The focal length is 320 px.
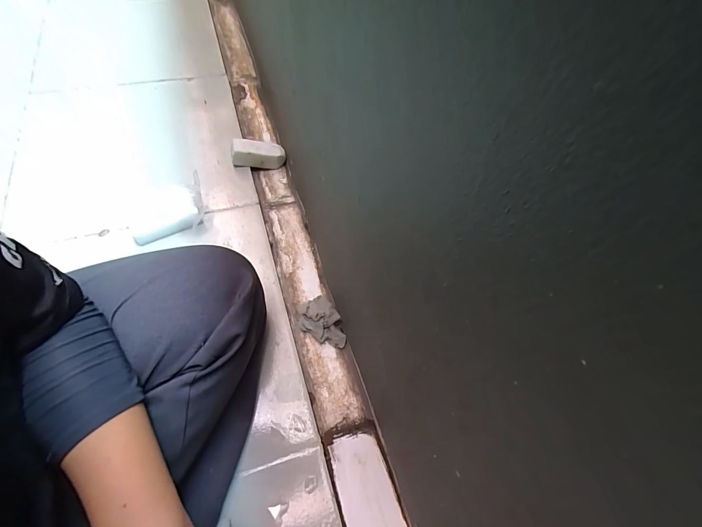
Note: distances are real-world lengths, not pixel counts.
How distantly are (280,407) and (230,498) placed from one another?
0.10 metres

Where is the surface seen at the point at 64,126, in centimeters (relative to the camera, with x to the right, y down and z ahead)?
(-58.6, -28.0, 66.2)

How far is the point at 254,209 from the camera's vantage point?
0.56 m

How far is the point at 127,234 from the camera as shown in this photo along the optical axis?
529mm

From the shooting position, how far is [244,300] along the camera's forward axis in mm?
350

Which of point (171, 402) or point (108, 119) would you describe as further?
point (108, 119)

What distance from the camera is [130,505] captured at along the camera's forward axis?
0.23m

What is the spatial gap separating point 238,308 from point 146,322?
82 mm

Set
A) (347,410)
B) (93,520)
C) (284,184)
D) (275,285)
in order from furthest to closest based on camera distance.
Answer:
(284,184) → (275,285) → (347,410) → (93,520)

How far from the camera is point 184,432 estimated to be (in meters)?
0.31

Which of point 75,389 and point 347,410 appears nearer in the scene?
point 75,389

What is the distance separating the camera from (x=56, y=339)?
257 mm

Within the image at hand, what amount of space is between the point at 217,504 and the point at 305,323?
0.23 m

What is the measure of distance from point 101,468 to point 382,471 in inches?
12.04

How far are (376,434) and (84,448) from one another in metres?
0.31

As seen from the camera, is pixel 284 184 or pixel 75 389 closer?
pixel 75 389

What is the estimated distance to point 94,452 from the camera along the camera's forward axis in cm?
23.2

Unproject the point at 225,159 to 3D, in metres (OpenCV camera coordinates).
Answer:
(-0.236, -0.195, 0.607)

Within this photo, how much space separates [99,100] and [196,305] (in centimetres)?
65.3

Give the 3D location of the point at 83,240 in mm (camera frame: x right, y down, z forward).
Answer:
(-427, -37, 516)

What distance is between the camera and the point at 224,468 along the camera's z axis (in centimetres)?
37.5

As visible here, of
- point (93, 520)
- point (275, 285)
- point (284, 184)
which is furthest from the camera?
point (284, 184)

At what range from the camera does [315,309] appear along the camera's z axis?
467mm
